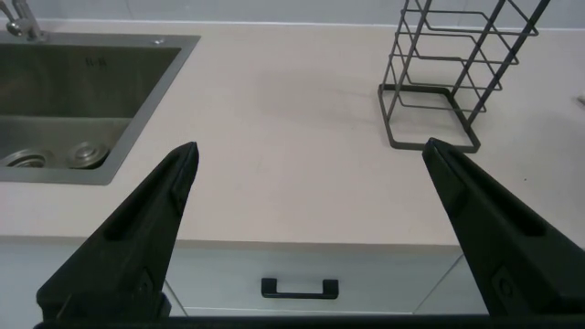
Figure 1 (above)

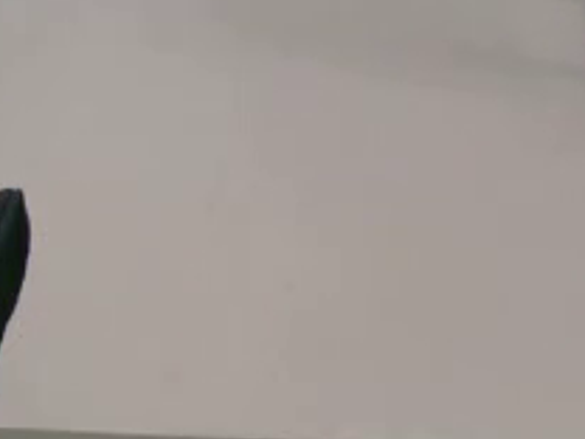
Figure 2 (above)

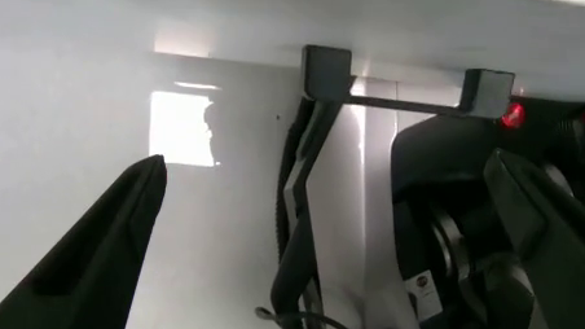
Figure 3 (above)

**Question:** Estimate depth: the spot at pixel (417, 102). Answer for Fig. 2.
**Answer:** 392 mm.

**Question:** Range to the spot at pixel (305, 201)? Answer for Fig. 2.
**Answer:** 344 mm.

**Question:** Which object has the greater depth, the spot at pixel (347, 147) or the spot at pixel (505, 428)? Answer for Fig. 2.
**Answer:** The spot at pixel (347, 147).

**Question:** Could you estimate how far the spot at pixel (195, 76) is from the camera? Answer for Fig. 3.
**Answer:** 549 mm.

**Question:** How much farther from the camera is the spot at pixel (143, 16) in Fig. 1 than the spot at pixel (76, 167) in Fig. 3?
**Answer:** 151 mm.

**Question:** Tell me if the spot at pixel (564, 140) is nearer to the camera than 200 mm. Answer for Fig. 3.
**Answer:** Nope.

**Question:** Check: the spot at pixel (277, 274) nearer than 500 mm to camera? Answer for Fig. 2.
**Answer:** Yep.

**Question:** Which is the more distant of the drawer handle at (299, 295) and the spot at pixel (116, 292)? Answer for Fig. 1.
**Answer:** The drawer handle at (299, 295).

